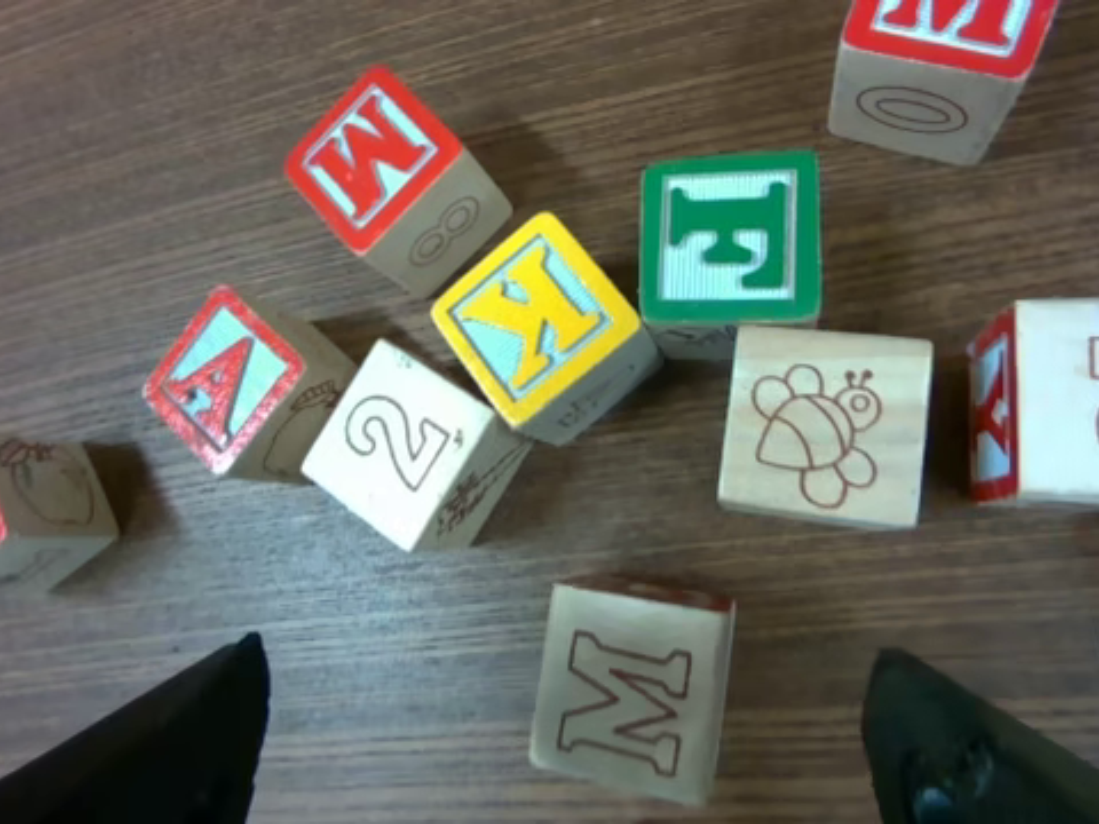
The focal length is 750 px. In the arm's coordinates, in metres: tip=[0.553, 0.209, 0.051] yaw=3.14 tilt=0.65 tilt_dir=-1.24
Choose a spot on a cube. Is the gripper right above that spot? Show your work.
Cube: pixel (635, 653)
Spot straight below the gripper: (607, 651)
Offset right in the picture ≈ 0.004 m
Offset up in the picture ≈ -0.001 m
Picture right, in the arm's axes = (cos(yaw), sin(yaw)) = (cos(3.14), sin(3.14)) = (-1.000, 0.002)
Picture up, in the arm's axes = (-sin(yaw), cos(yaw)) = (-0.002, -1.000)
Move = offset right · picture right + offset up · picture up = 0.004 · (-1.000, 0.002) + (-0.001) · (-0.002, -1.000) = (-0.004, 0.001) m
Target = tip + move = (0.553, 0.209) + (-0.004, 0.001) = (0.549, 0.210) m
Distance to move = √((-0.004)² + 0.001²) = 0.004 m
Lined up (within 0.02 m)? 0.004 < 0.02, so yes
